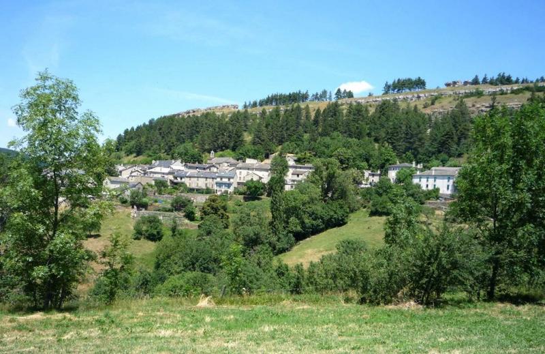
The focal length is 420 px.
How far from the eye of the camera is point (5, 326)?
1138 centimetres

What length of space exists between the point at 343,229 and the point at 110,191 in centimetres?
4556

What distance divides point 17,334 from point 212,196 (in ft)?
186

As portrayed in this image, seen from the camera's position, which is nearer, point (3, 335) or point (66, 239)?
point (3, 335)

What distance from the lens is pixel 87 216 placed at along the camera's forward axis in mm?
14172

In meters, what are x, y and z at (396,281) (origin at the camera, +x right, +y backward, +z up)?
(4.32, -14.73, -3.64)

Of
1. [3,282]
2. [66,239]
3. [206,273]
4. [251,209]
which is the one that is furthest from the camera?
[251,209]

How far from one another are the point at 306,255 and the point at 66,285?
123ft

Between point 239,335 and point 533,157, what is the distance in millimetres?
12397

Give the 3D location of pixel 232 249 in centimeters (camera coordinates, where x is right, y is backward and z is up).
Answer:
(-203, -2145, -371)

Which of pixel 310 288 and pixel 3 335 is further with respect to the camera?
pixel 310 288

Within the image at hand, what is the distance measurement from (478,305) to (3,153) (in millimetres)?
38089

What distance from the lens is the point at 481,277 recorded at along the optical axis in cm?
1549

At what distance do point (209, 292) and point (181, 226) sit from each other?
35627mm

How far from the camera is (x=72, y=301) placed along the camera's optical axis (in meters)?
16.1

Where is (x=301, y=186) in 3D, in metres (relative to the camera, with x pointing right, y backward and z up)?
(4.39, -63.97, -1.45)

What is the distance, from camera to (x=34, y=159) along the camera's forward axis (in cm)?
1368

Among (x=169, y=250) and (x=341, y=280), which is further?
(x=169, y=250)

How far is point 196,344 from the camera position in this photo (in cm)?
998

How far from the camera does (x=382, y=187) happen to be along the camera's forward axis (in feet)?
217

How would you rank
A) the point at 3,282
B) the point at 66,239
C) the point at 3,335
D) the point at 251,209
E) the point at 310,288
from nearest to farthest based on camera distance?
the point at 3,335 < the point at 66,239 < the point at 3,282 < the point at 310,288 < the point at 251,209

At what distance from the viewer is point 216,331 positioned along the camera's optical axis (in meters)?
11.2

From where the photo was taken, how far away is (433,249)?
1430cm
